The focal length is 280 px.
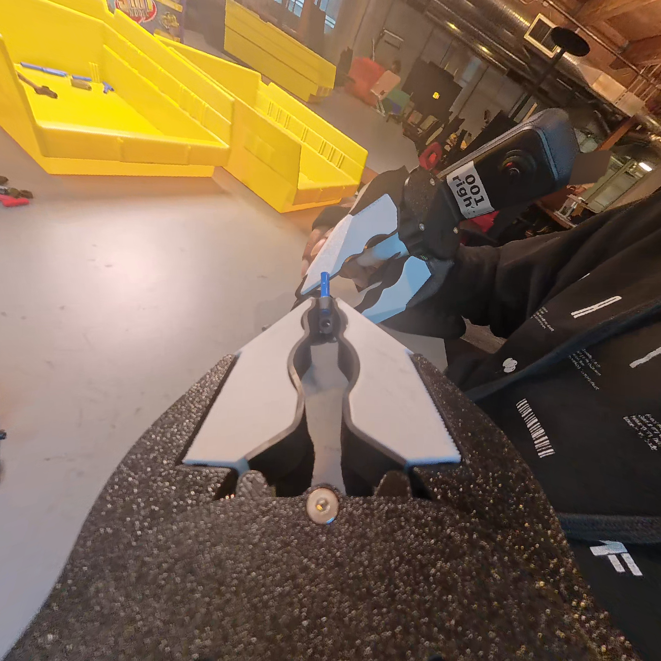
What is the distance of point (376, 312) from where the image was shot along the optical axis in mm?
186

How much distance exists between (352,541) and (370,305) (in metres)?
0.150

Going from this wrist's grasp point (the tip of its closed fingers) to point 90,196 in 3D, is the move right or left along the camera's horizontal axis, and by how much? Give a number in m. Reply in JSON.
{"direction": "left", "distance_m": 0.239}

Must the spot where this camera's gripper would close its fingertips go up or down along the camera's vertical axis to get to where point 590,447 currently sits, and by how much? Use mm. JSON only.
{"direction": "down", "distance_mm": 86}

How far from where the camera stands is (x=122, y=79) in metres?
0.424

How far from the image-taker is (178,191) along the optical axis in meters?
0.348

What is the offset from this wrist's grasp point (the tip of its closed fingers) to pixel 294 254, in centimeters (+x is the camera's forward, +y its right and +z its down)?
(21.8, -4.8, -8.7)

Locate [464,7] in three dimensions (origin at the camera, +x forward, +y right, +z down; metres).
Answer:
(4.064, 1.965, -4.730)

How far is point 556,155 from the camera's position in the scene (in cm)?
15.4

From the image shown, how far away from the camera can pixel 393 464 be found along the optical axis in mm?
65

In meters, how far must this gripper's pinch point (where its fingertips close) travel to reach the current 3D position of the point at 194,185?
0.338

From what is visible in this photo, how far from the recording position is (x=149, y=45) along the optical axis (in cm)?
37.9

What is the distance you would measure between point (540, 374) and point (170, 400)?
0.285m

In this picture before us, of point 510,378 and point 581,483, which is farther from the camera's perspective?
point 510,378

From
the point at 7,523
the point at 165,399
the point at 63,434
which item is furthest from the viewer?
the point at 165,399

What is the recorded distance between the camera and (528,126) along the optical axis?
6.11 inches

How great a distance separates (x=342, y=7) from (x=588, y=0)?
345.6cm

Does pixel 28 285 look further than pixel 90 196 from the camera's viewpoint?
No

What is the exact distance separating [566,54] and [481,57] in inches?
44.91

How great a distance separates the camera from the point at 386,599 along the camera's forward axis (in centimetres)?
4.1

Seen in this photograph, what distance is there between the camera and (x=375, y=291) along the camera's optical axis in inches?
7.61

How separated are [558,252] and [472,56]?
6.192 meters

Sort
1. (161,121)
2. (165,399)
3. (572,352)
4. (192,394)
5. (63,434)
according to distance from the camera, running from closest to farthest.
1. (192,394)
2. (63,434)
3. (165,399)
4. (572,352)
5. (161,121)

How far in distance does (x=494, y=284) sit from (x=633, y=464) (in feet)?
0.879

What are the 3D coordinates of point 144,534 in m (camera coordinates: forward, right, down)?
(0.051, -0.035, 0.038)

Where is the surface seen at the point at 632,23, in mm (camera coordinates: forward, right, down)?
(3747, 4087, -4152)
